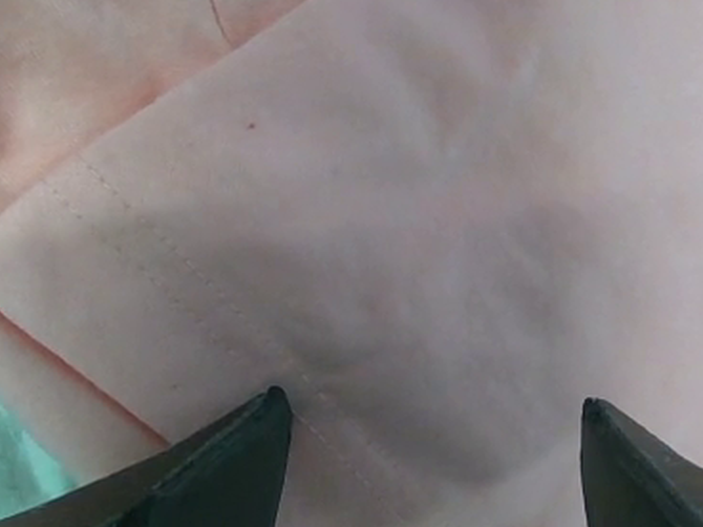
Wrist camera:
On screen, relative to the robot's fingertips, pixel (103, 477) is lower.
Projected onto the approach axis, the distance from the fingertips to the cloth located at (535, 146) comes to 6 cm.
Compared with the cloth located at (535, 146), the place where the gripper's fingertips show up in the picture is lower.
